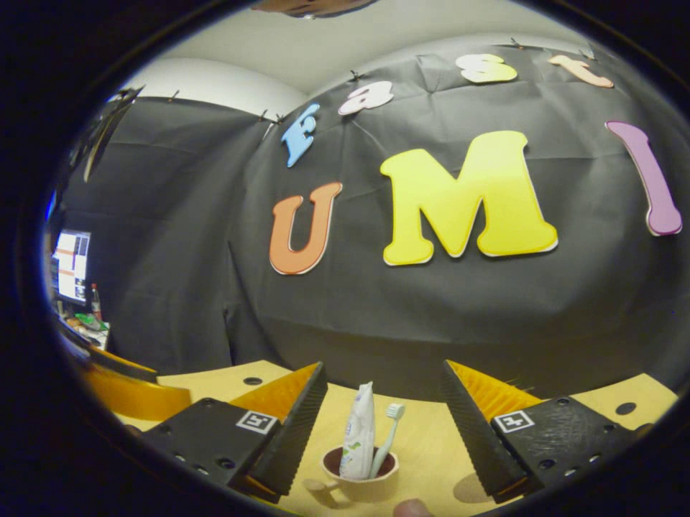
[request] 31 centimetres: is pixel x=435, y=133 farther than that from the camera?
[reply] Yes
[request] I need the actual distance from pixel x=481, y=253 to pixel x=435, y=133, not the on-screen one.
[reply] Roughly 36.7 centimetres
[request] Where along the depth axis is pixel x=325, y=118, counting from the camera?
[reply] Roughly 78.6 centimetres
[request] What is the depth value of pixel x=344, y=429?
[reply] Roughly 29.0 centimetres
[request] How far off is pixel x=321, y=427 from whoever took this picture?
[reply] Roughly 29.4 centimetres
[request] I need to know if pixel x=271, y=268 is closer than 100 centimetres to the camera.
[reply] Yes
